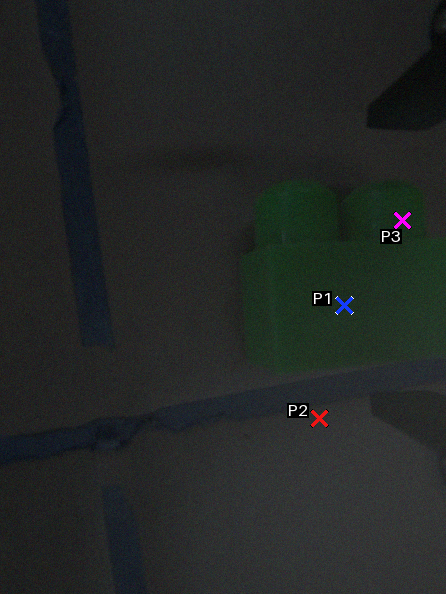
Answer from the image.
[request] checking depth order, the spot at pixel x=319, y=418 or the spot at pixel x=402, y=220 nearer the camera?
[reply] the spot at pixel x=402, y=220
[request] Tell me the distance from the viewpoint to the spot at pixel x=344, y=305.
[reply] 5.0 inches
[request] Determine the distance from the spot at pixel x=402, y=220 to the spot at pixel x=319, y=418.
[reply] 3.0 inches
